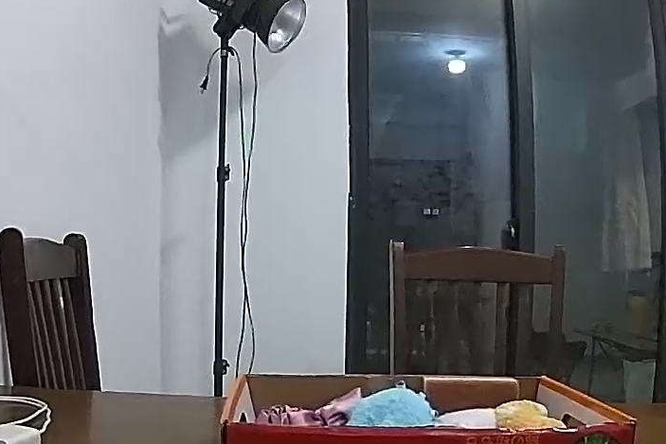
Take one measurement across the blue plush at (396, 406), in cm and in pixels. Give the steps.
True span ≈ 7.4 cm
Edge pixels: (353, 408), (431, 406)
Span in the image = √((431 - 353)² + (408 - 406)²) = 78 px
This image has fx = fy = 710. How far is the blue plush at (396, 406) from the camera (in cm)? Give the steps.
Depth = focal length × true span / span in the image = 710 × 7.4 / 78 = 67.4 cm
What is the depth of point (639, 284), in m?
2.25
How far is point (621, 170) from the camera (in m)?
2.22
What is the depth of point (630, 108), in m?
2.18
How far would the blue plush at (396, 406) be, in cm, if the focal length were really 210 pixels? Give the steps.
Depth = focal length × true span / span in the image = 210 × 7.4 / 78 = 19.9 cm
